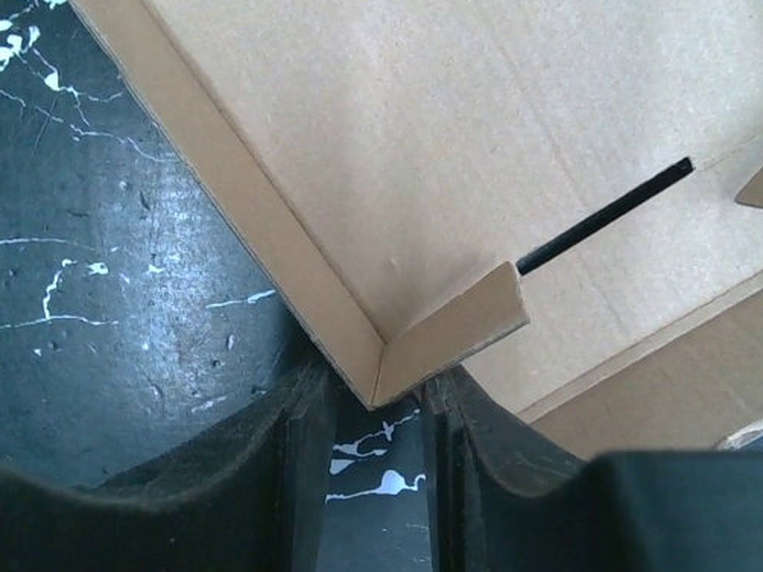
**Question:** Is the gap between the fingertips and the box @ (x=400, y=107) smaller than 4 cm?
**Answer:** No

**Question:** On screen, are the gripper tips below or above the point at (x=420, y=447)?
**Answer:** Above

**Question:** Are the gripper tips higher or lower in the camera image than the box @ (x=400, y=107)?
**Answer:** Lower

